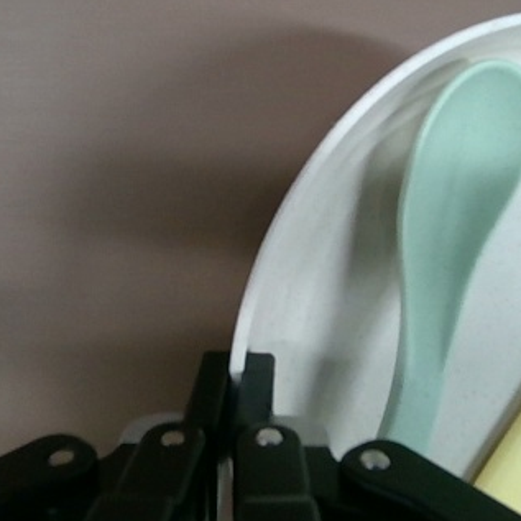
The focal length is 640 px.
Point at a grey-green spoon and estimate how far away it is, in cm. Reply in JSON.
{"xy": [474, 147], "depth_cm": 18.8}
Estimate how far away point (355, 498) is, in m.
0.107
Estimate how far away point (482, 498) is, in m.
0.101
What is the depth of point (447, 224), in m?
0.189
